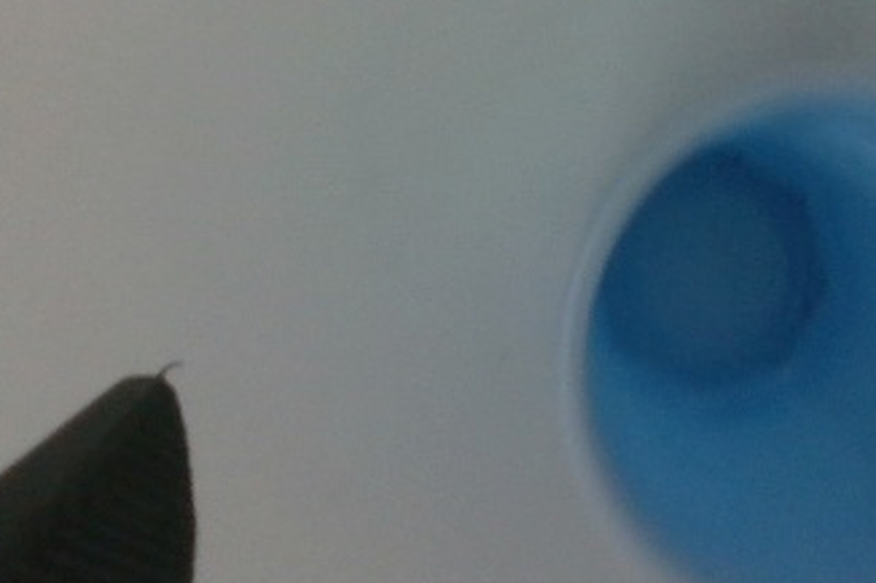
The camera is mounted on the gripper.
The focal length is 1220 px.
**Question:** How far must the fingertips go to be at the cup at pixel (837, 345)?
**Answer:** approx 13.5 centimetres

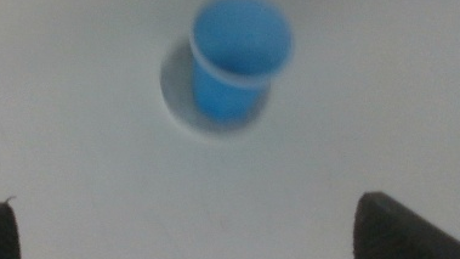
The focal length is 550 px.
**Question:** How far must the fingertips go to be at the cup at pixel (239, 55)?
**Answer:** approx 29.4 centimetres

